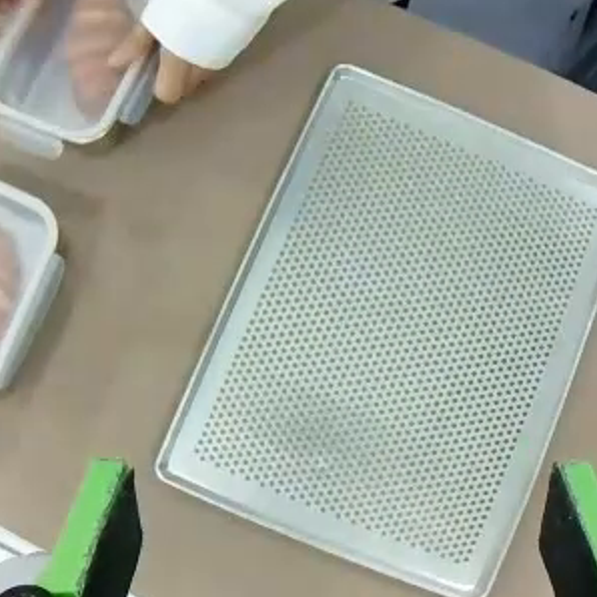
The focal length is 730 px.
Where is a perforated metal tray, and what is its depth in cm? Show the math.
Position in the image: (369, 415)
Opposite edges: (314, 545), (492, 126)
Apparent span = sqrt((492 - 314)**2 + (545 - 126)**2) = 455 px
Actual span ~ 40.9 cm
Depth = focal length * actual span / apparent span = 730 * 40.9 / 455 = 65.6 cm
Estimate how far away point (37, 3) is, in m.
0.591
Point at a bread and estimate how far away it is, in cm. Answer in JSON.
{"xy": [103, 21], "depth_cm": 62.8}
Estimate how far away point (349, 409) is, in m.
0.614
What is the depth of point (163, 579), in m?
0.583
